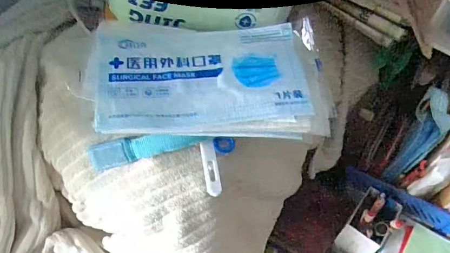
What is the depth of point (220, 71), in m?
0.314
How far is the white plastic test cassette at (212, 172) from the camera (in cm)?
34.0
